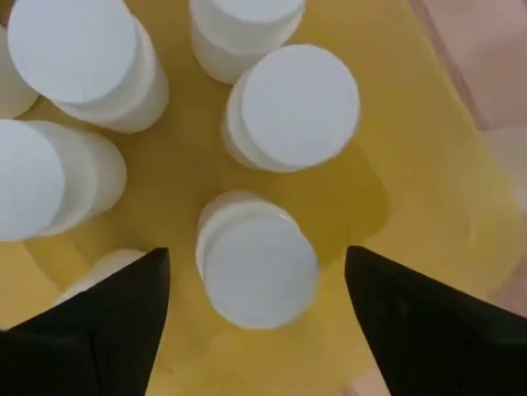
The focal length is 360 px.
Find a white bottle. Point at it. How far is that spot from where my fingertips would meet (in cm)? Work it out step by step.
Where the fingertips would meet: at (262, 264), depth ≈ 11.0 cm
White bottle: at (33, 175), depth ≈ 10.2 cm
Forward = object depth − fingertip depth = 10.2 − 11.0 = -0.8 cm
Right of the fingertips ≈ -6.7 cm
Down from the fingertips ≈ -2.7 cm
Distance = √(forward² + right² + down²) = √((-0.8)² + (-6.7)² + (-2.7)²) = 7.3 cm
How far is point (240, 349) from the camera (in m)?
0.187
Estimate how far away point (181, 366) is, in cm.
18.6
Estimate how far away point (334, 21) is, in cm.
17.2
